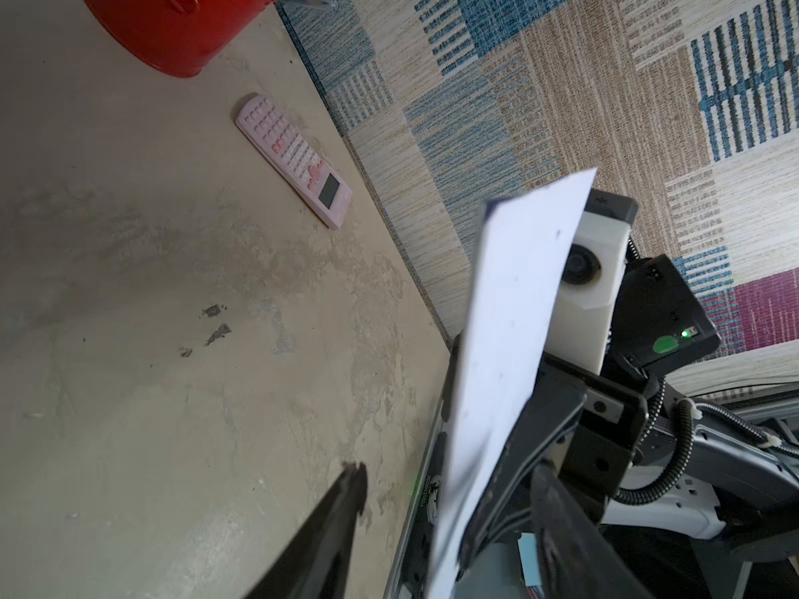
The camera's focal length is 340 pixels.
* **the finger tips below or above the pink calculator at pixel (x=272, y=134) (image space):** below
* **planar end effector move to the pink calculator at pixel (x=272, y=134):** 19.5 cm left and 6.5 cm up
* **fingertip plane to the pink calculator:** 34.5 cm
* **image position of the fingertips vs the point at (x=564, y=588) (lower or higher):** higher
